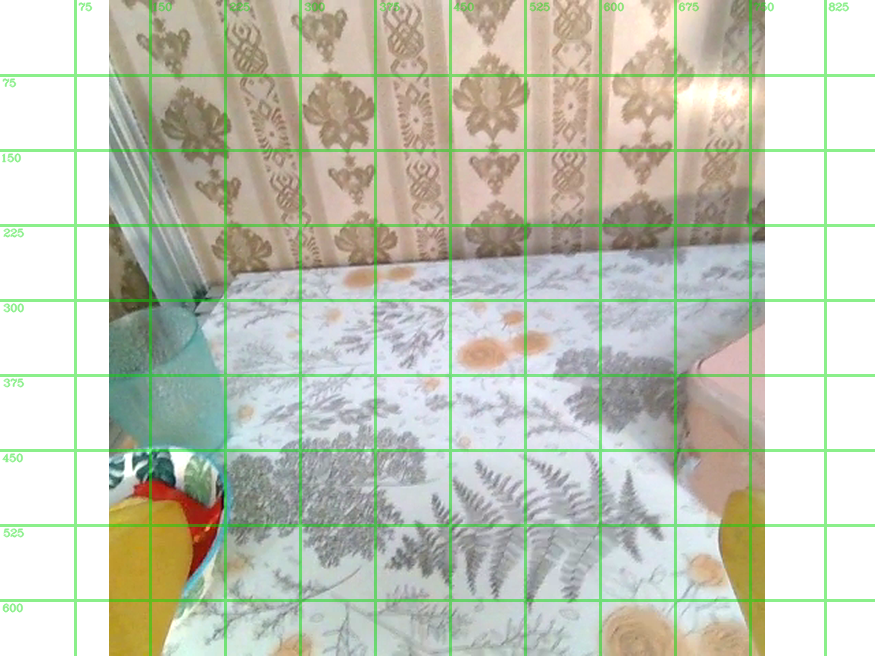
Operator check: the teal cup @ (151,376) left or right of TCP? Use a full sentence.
Aligning the TCP with the teal cup @ (151,376) requires a shift to the left.
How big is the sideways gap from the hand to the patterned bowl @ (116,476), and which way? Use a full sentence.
Measured left/right from the fingertips, the patterned bowl @ (116,476) sits 7.8 inches to the left.
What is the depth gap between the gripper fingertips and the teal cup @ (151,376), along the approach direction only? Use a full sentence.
The teal cup @ (151,376) lies ahead of the gripper tips, along the gripper axis, by 7.9 inches.
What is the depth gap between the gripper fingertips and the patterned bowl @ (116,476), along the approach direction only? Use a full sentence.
Measured along the approach axis, the fingertips are short of the patterned bowl @ (116,476) by 6.9 inches.
